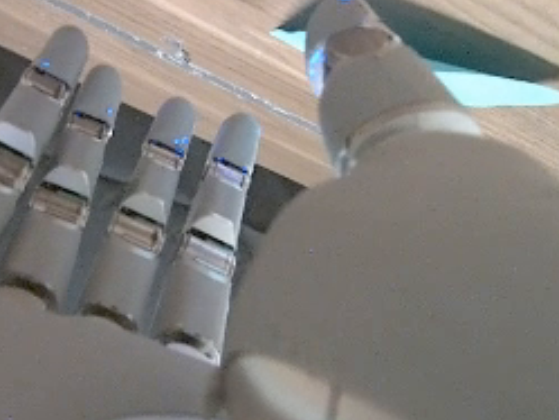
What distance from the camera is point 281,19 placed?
0.21 metres

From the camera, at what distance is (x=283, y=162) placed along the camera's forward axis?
1.827 ft

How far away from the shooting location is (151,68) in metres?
0.35

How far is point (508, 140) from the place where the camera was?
27.0 cm

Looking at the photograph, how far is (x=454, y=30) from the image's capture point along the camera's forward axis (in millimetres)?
180

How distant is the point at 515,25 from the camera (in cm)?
17.0

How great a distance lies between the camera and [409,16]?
179mm

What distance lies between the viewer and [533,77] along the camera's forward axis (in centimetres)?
19.6

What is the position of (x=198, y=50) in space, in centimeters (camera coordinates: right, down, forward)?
(-4.6, -8.3, 27.8)

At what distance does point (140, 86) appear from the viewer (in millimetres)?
429
